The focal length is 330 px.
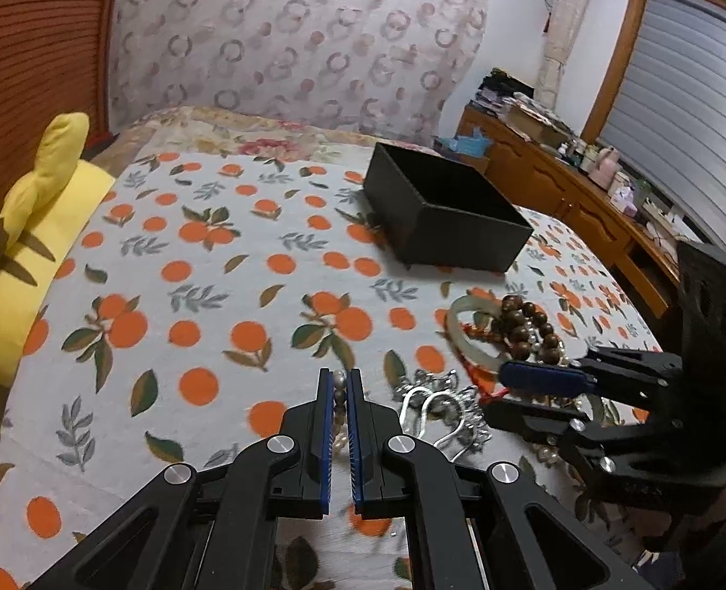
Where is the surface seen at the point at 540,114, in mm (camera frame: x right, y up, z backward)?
(1028, 1020, -1489)

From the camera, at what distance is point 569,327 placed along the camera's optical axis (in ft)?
0.948

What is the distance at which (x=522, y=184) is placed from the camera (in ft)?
5.411

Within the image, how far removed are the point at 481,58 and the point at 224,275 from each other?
2.463 metres

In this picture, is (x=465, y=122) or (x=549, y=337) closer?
(x=549, y=337)

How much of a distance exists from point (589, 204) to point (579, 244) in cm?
110.8

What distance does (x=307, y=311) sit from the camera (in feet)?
0.677

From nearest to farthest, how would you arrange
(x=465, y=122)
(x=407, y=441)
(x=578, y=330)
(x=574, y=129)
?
(x=407, y=441), (x=578, y=330), (x=574, y=129), (x=465, y=122)

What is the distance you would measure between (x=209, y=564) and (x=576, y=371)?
18.9 centimetres

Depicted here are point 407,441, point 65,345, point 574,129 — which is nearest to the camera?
point 407,441

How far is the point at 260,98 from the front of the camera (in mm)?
1714

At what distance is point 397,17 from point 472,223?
2.063 metres

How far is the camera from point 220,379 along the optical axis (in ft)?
0.508

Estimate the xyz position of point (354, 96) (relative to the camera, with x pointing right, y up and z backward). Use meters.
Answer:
(-0.033, 1.268, -1.860)

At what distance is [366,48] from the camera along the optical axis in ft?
5.356

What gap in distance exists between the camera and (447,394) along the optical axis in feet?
0.614

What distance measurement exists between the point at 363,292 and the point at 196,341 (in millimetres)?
118

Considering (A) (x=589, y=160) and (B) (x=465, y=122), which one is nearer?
(A) (x=589, y=160)

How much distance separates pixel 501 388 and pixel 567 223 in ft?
5.108

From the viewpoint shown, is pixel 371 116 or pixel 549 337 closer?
pixel 549 337

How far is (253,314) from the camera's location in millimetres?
191

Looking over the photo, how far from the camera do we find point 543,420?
13.4 centimetres

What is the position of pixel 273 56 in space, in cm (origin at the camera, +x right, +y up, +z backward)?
(-49.7, 141.1, -153.7)
